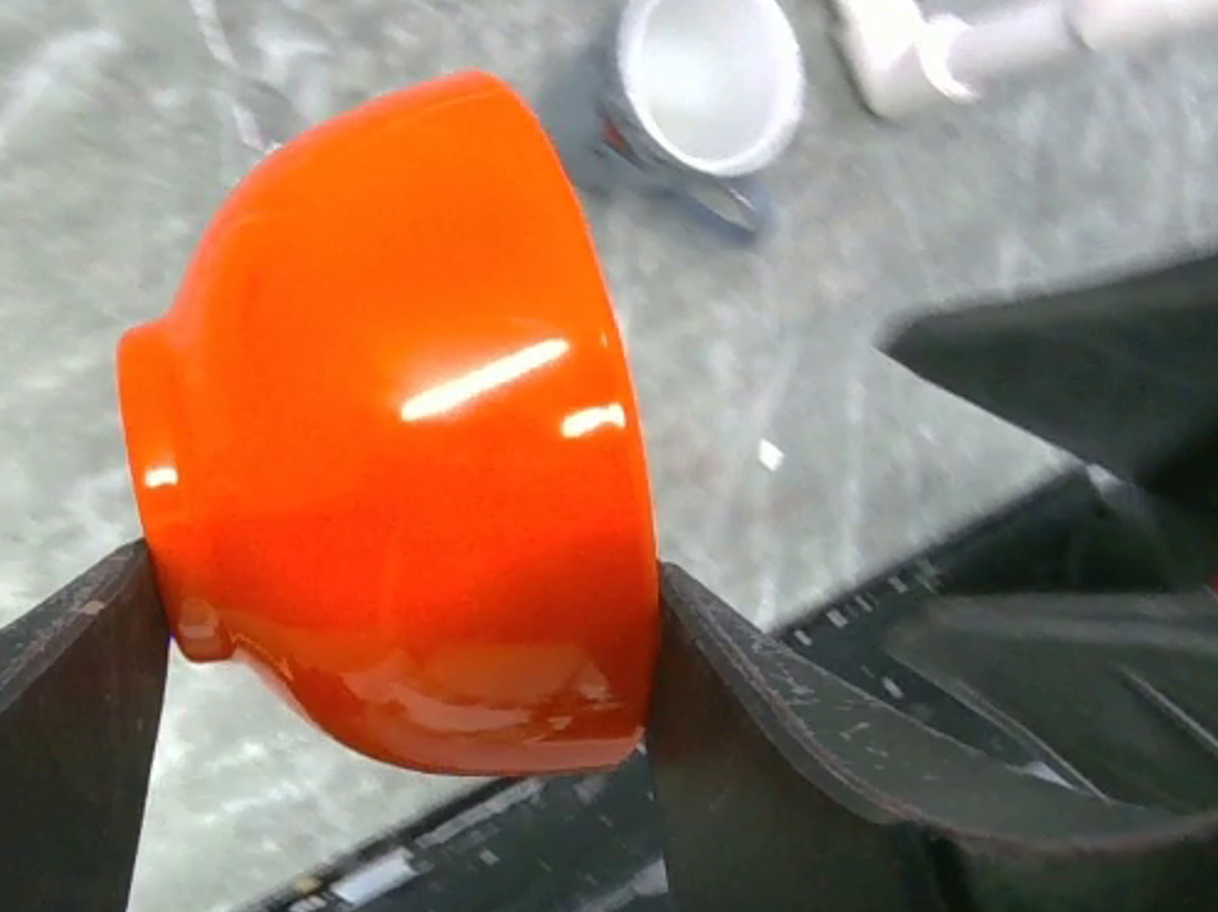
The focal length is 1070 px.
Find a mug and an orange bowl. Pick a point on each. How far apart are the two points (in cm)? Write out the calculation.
Mug: at (674, 102), depth ≈ 35.5 cm
Orange bowl: at (378, 395), depth ≈ 12.0 cm
Offset in the image plane ≈ 13.7 cm
Depth offset = 35.5 - 12.0 = 23.5 cm
Distance = √(offset in the image plane² + depth offset²) = √(13.7² + 23.5²) = 27.2 cm
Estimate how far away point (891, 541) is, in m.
0.50
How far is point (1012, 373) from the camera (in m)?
0.25
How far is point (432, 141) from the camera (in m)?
0.13
